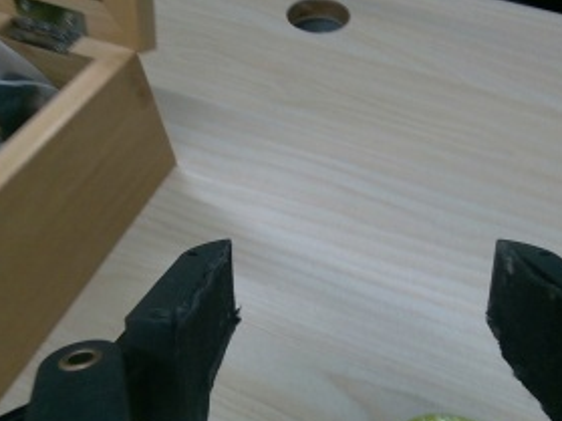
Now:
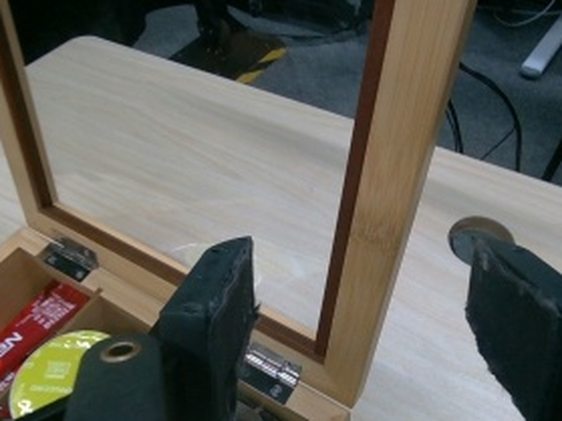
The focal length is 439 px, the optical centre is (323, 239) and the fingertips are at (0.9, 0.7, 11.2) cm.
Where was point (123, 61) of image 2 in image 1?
out of view
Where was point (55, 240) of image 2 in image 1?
out of view
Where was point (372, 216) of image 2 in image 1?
out of view
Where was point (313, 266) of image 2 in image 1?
out of view
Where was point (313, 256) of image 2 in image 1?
out of view
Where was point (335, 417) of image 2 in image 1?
[120, 54]
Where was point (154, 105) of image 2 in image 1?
out of view
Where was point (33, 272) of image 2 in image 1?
out of view
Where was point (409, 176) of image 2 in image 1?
out of view
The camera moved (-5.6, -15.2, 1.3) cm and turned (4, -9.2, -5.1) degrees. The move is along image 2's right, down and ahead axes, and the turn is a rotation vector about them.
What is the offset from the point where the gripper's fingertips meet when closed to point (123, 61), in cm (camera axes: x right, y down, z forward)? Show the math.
In image 1: out of view, so can't triangulate
Depth ≈ 19.2 cm
Right of the camera = (x - centre x) * depth / focal length = (123 - 323) * 19.2 / 439 = -8.7 cm
Down from the camera = (y - centre y) * depth / focal length = (61 - 239) * 19.2 / 439 = -7.8 cm
From the fingertips = (right, down, depth) - fingertips = (-8.7, -7.8, 19.2) - (0.9, 0.7, 11.2) = (-9.6, -8.5, 8.0) cm
Would closing now pinch that exact spot? no
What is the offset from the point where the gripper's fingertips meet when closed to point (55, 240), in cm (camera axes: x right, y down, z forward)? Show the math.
In image 1: out of view, so can't triangulate
Depth ≈ 26.0 cm
Right of the camera = (x - centre x) * depth / focal length = (55 - 323) * 26.0 / 439 = -15.9 cm
Down from the camera = (y - centre y) * depth / focal length = (240 - 239) * 26.0 / 439 = 0.1 cm
From the fingertips = (right, down, depth) - fingertips = (-15.9, 0.1, 26.0) - (0.9, 0.7, 11.2) = (-16.8, -0.6, 14.8) cm
Would closing now pinch that exact spot? no
